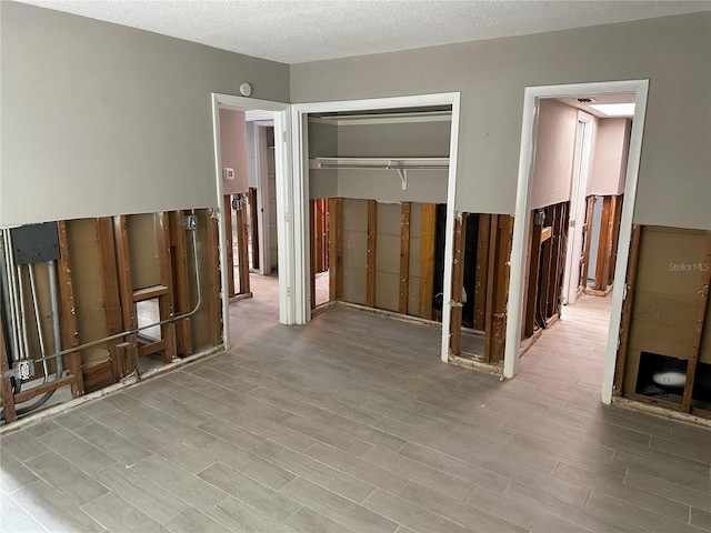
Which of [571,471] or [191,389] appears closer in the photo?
[571,471]

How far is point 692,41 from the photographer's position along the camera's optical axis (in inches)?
113

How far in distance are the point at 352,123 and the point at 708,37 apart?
3.20m

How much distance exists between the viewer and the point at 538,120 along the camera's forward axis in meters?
3.65

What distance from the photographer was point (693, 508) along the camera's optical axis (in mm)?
2451

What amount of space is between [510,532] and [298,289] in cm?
320

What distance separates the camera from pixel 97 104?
316 centimetres

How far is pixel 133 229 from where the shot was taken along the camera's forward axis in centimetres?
359

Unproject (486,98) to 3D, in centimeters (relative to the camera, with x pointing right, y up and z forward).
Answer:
(95, 123, 361)

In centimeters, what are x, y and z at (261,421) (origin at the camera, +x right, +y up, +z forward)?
(-61, -100, 319)

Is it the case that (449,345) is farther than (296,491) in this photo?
Yes

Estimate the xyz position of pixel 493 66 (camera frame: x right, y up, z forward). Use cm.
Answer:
(99, 144, 354)

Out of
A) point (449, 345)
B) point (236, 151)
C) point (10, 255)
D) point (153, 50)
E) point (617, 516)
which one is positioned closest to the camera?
point (617, 516)

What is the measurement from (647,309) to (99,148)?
376cm

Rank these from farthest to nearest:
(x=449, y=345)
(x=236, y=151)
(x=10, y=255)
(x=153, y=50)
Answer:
(x=236, y=151) > (x=449, y=345) > (x=153, y=50) > (x=10, y=255)

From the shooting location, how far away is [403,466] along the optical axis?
2740 millimetres

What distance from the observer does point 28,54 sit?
2.81 m

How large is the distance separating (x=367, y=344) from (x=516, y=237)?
1.69m

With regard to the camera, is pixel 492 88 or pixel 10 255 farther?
pixel 492 88

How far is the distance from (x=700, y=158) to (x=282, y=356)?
3.29 metres

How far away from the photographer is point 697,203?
118 inches

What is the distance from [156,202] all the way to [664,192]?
134 inches

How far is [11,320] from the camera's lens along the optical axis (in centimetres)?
296
